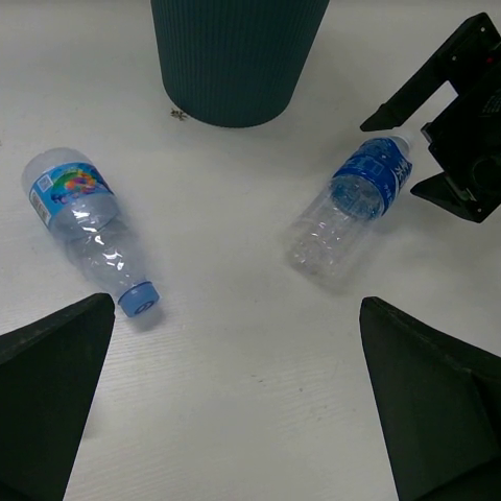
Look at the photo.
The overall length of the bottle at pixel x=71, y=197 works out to 163 mm.
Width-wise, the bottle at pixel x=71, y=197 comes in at 54 mm.
